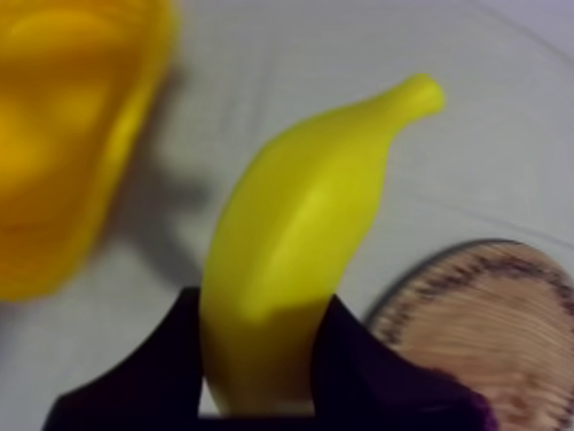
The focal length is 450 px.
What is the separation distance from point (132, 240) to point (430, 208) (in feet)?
0.832

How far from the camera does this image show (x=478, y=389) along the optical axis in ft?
1.264

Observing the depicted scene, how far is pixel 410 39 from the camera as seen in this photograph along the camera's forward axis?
376 millimetres

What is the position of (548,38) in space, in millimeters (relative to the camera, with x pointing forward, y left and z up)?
(410, -300, 198)

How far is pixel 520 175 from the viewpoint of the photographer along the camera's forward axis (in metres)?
0.403

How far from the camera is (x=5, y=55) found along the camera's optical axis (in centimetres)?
29.0

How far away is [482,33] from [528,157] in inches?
5.26

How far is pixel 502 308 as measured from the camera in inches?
15.44

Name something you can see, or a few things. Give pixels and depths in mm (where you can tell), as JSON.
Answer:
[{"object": "yellow basket", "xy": [2, 138], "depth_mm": 296}, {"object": "yellow banana", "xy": [306, 229]}, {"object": "wooden board", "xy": [495, 327], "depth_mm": 391}]

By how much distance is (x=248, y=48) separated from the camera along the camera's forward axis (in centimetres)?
34.6

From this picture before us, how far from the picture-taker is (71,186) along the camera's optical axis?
311 millimetres

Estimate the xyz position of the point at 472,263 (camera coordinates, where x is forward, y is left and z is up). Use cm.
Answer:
(37.5, -16.9, -4.2)

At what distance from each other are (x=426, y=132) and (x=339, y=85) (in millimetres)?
90

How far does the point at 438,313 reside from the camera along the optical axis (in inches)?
14.66

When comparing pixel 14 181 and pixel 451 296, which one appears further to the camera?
pixel 451 296

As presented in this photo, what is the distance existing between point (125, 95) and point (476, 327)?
369 millimetres
